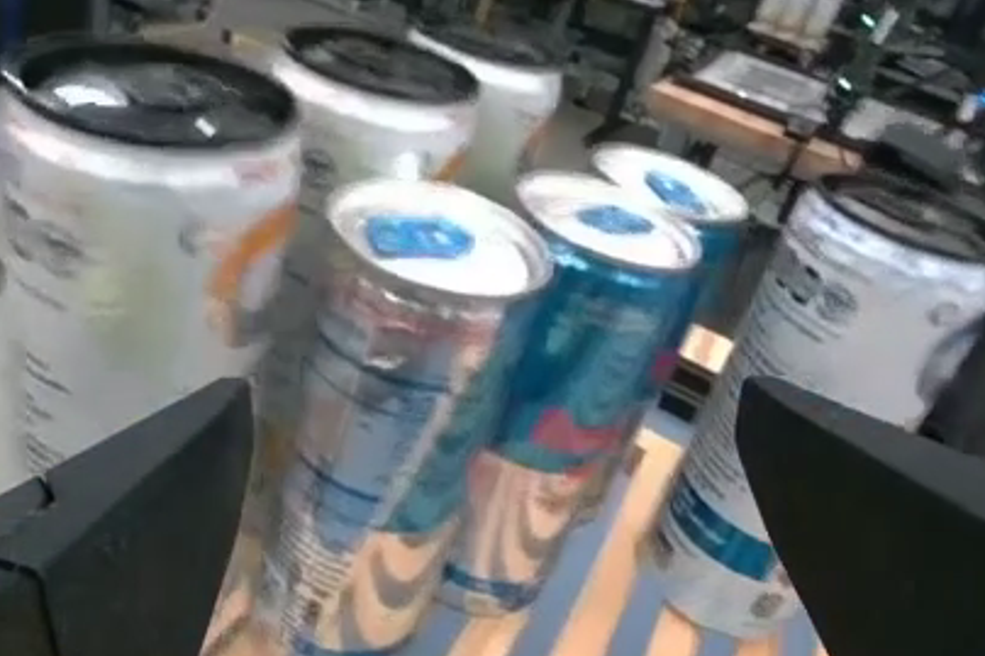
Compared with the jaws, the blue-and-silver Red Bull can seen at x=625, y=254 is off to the right.
